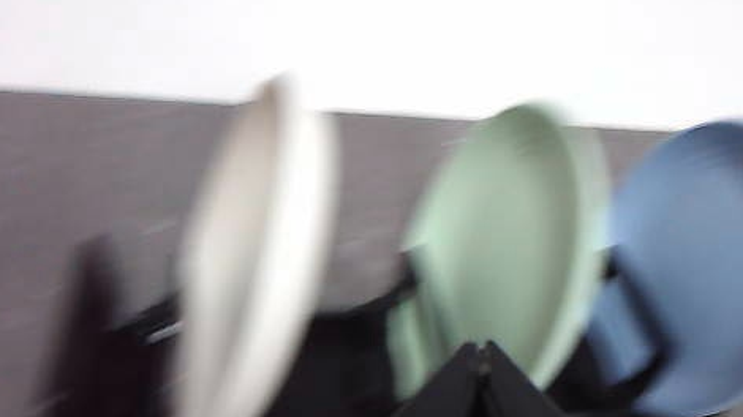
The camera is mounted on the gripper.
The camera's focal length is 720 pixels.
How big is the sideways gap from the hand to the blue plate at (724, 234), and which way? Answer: Right by 16.6 centimeters
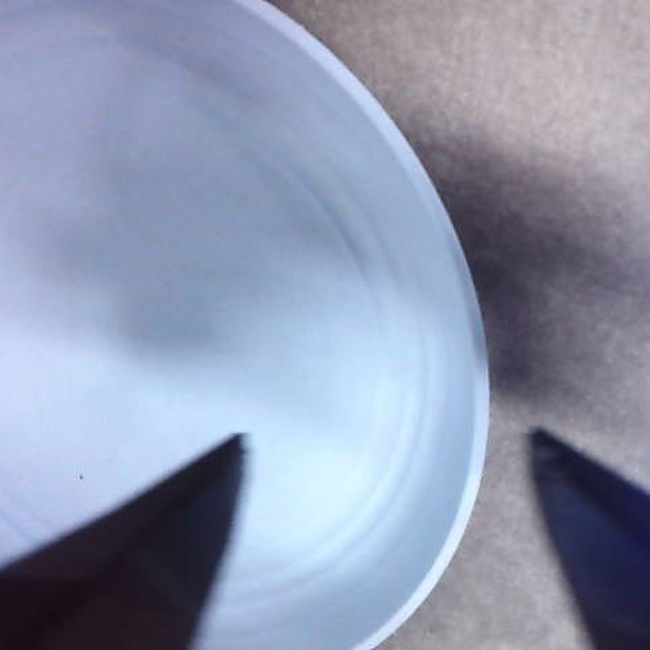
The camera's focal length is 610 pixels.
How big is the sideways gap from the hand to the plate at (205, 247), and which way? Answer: Left by 5.1 centimeters
